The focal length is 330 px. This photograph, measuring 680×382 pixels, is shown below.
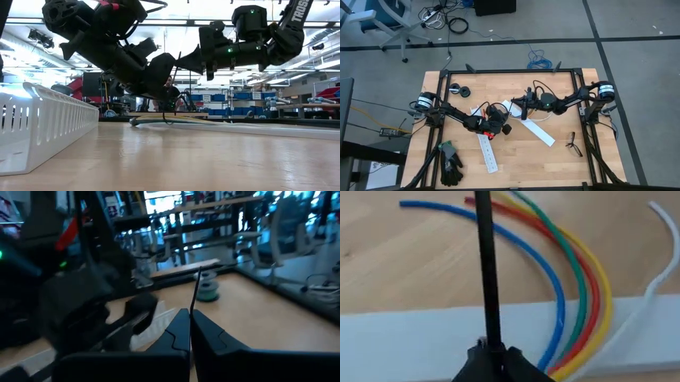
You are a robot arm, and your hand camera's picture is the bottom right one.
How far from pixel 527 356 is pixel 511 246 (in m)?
0.106

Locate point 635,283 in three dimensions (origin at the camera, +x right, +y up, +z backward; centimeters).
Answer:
(8.9, 0.2, -24.7)

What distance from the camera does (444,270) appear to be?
23.4 centimetres

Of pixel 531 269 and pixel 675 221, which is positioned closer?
pixel 531 269

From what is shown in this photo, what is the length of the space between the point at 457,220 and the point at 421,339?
5.18 inches

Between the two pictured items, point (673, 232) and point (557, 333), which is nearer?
point (557, 333)

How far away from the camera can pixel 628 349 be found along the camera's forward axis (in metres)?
0.199

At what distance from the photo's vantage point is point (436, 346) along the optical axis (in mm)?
185

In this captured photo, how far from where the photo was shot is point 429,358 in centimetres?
17.8

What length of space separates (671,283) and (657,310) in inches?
1.50

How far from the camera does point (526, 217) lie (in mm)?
293

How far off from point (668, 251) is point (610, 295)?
8.8 centimetres

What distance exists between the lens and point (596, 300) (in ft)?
0.737

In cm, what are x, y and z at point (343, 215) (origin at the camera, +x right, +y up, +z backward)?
(-14.5, 6.3, -27.2)

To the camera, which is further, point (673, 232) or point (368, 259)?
point (673, 232)

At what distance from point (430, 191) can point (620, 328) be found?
0.708 feet

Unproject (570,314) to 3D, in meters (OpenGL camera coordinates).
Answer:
(0.038, -0.018, -0.215)

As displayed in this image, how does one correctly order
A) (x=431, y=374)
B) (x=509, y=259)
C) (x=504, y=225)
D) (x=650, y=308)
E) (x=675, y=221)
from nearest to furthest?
(x=431, y=374)
(x=650, y=308)
(x=509, y=259)
(x=504, y=225)
(x=675, y=221)

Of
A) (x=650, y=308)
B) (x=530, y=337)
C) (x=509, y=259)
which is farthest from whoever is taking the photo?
(x=509, y=259)

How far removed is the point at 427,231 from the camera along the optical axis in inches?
10.54

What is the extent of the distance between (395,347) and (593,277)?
0.479 ft

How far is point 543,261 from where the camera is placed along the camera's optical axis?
0.810 feet

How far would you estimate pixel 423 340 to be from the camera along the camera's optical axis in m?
0.186
